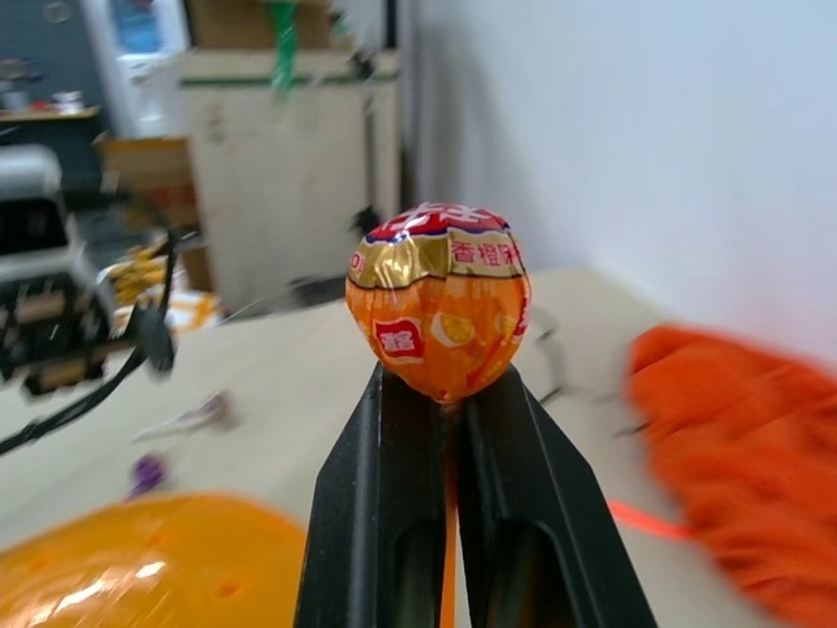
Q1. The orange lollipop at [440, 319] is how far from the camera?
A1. 6.6 cm, roughly.

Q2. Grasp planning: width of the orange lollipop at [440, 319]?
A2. Around 2.4 cm, I'd say.

